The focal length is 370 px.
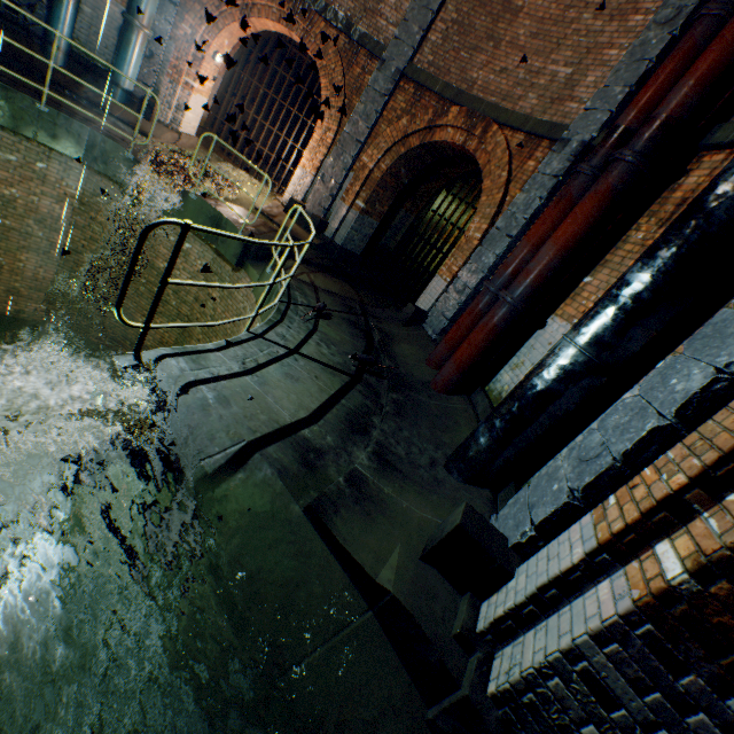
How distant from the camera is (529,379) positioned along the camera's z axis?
363cm

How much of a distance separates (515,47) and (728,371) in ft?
29.6

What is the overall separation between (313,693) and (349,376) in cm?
355

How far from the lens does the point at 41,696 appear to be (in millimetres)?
1559

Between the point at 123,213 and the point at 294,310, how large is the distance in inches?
224

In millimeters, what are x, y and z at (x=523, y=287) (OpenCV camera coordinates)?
(2226, -1133, 5219)

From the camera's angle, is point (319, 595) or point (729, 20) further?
point (729, 20)

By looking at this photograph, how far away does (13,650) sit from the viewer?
161 cm

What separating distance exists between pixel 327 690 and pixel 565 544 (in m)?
1.63

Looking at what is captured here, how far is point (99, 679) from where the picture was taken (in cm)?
169

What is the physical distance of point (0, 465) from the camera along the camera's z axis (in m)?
2.27

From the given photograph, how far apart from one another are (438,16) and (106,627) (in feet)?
39.7

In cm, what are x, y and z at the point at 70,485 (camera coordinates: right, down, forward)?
(-188, 75, 233)

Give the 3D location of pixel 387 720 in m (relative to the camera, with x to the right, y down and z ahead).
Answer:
(0.11, 2.01, 2.08)

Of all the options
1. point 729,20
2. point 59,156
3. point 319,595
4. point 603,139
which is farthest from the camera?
point 59,156

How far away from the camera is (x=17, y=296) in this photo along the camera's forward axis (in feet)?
29.0

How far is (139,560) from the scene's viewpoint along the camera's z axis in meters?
2.15

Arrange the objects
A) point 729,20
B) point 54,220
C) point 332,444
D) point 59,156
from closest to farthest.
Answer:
1. point 332,444
2. point 729,20
3. point 59,156
4. point 54,220

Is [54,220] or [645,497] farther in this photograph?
[54,220]

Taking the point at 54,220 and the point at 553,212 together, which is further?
the point at 54,220

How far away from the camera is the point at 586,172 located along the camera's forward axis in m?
5.27

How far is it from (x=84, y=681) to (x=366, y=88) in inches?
454

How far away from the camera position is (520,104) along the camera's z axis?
767 cm
